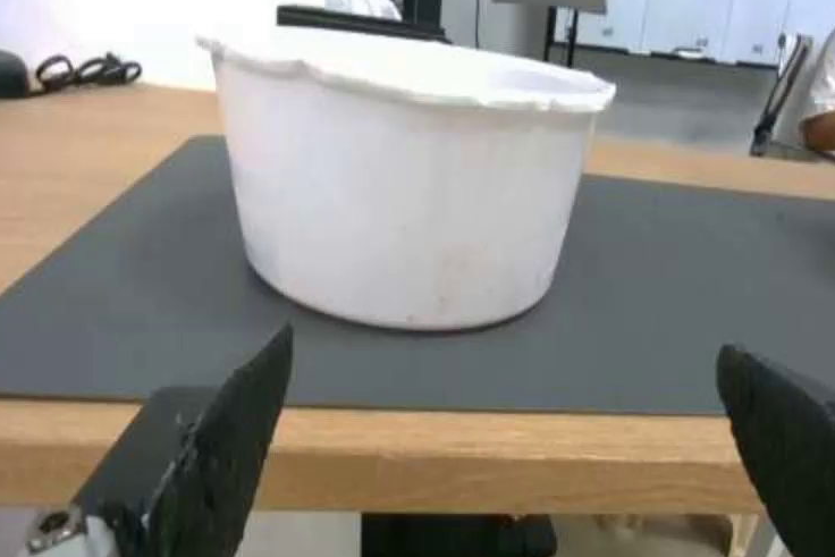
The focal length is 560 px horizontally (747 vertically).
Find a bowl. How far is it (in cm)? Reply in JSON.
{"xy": [404, 188], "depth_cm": 25.7}
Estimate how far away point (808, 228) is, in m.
0.57
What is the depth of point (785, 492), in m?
0.11
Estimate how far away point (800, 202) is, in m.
0.66
